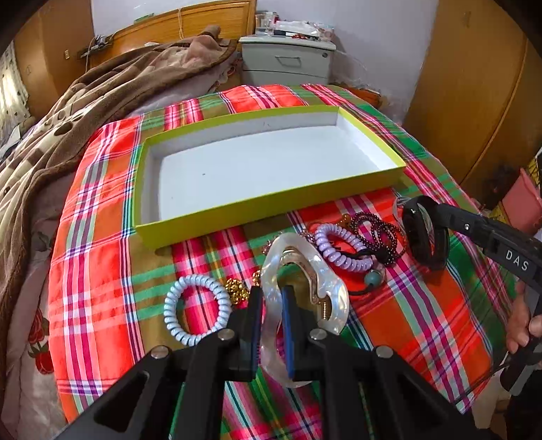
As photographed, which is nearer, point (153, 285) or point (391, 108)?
point (153, 285)

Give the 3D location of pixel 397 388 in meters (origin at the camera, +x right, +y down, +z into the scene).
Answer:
(0.037, 0.048, 0.040)

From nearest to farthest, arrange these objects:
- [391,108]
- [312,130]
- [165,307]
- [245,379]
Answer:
1. [245,379]
2. [165,307]
3. [312,130]
4. [391,108]

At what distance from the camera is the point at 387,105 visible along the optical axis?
42.52 inches

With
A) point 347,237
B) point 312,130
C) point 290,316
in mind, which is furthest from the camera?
point 312,130

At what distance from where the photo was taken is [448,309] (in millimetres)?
142

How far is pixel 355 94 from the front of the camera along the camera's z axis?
1.01 metres

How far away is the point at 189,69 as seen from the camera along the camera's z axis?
0.55 m

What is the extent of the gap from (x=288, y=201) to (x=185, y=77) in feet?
1.98

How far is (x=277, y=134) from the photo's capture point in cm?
27.9

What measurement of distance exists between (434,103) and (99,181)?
4.623ft

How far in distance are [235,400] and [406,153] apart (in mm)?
382

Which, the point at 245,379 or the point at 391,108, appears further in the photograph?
the point at 391,108

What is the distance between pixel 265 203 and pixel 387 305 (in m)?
0.13

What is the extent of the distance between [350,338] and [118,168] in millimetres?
336

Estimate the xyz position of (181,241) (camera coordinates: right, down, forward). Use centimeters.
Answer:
(-7.9, 1.8, 18.0)

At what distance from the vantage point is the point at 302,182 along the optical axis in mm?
223

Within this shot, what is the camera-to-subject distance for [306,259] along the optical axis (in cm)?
12.6

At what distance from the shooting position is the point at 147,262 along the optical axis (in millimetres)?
165

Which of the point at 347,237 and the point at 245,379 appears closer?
the point at 245,379

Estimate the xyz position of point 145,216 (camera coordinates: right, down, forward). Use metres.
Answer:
(-0.114, -0.005, 0.174)

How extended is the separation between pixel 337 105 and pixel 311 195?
0.936ft

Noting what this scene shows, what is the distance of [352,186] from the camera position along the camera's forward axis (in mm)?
199
